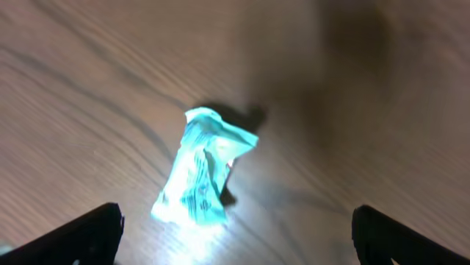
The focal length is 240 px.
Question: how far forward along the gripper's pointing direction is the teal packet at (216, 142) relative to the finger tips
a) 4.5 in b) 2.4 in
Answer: a

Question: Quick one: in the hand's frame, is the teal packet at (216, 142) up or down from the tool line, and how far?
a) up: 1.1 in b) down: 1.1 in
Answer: b

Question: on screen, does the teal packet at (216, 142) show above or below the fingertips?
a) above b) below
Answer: a

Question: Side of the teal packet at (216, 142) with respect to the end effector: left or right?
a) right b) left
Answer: b

